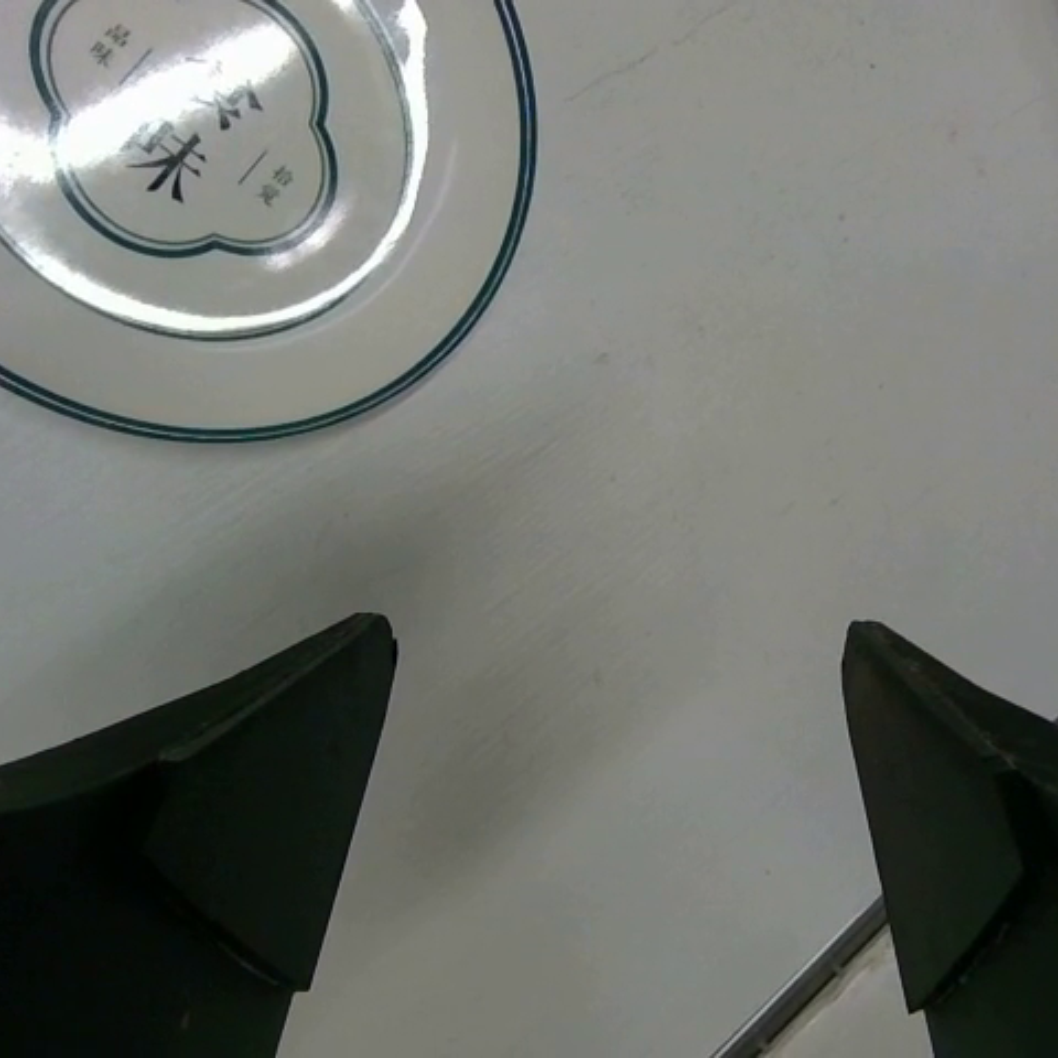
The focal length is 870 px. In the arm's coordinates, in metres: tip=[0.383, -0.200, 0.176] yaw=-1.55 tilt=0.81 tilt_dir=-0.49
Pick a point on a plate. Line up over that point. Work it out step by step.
Plate: pixel (243, 210)
Where the gripper would land: (414, 502)
Offset right in the picture ≈ -0.046 m
Offset up in the picture ≈ 0.091 m
Picture right, in the arm's axes = (cos(yaw), sin(yaw)) = (cos(-1.55), sin(-1.55)) = (0.021, -1.000)
Picture up, in the arm's axes = (-sin(yaw), cos(yaw)) = (1.000, 0.021)
Move = offset right * picture right + offset up * picture up = -0.046 * (0.021, -1.000) + 0.091 * (1.000, 0.021) = (0.090, 0.048) m
Target = tip + move = (0.383, -0.200) + (0.090, 0.048) = (0.473, -0.152) m
Length of the move = sqrt(0.090^2 + 0.048^2) = 0.102 m
Lined up before the move (within 0.02 m)? 0.102 >= 0.02, so no
